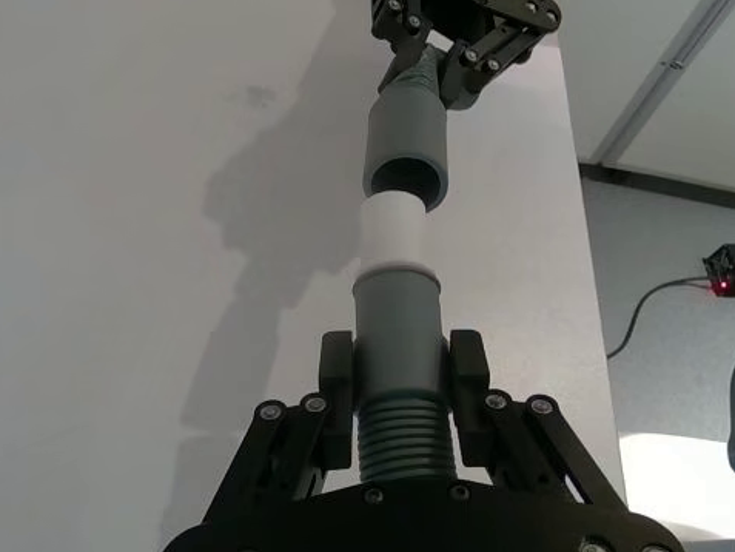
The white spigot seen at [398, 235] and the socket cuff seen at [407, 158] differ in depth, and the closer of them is the white spigot.
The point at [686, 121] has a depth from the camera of 161 cm.
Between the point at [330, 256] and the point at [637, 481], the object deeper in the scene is the point at [637, 481].
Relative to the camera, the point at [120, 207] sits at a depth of 32 cm.
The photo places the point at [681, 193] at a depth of 194 cm.
